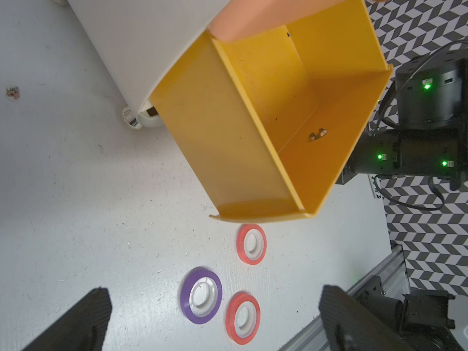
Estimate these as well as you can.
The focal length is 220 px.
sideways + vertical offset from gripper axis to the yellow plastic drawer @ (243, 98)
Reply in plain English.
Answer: That's 1.8 centimetres to the right and 6.9 centimetres up.
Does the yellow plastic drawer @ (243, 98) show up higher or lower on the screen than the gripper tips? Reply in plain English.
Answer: In the picture, the yellow plastic drawer @ (243, 98) appears higher than the gripper tips.
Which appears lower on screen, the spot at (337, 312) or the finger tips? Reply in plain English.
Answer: The spot at (337, 312) is lower in the picture.
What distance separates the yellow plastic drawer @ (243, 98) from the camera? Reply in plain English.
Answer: About 9.7 centimetres from the camera.
